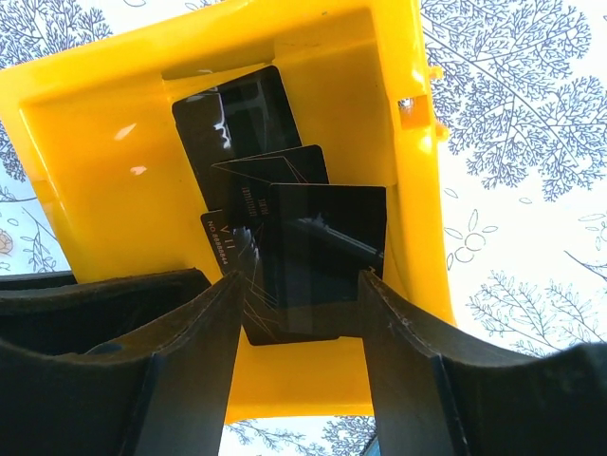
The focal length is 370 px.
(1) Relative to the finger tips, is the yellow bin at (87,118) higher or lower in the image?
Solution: Higher.
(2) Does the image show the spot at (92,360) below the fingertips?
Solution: Yes.
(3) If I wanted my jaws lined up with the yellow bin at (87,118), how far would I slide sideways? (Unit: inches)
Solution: Left 2.8 in.
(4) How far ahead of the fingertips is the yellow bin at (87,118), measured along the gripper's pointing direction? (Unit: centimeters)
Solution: Approx. 2.6 cm.
